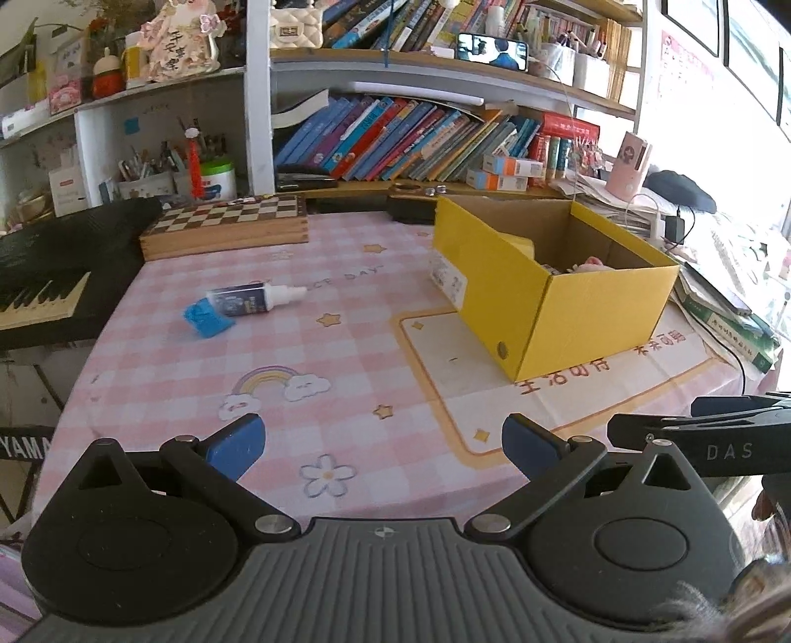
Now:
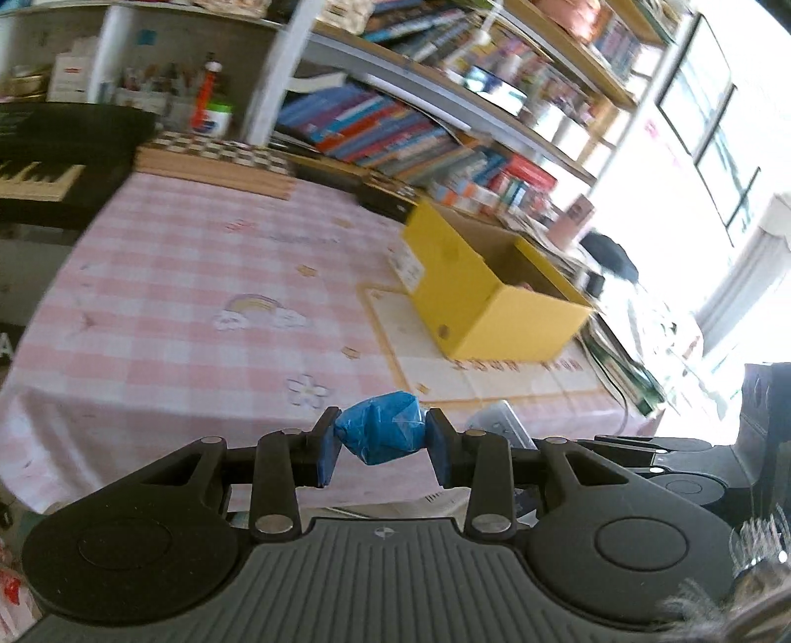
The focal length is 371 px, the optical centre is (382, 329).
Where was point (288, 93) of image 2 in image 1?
[277, 131]
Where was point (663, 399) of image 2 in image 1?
[778, 343]
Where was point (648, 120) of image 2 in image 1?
[662, 31]
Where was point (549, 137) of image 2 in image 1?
[569, 81]
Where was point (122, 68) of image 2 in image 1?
[116, 163]
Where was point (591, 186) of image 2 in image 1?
[634, 120]
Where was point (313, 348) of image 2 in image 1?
[335, 417]
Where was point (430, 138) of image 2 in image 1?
[448, 125]
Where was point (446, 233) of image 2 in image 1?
[475, 228]
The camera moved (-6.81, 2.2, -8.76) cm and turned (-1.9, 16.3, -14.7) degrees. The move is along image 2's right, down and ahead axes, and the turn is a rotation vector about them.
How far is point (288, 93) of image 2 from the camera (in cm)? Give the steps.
Same point in image 1: (277, 131)
Lens distortion: too large to triangulate
Depth ≈ 67.4 cm
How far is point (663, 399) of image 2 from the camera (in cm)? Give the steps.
Same point in image 1: (778, 343)
Lens distortion: too large to triangulate
Depth ≈ 66.6 cm
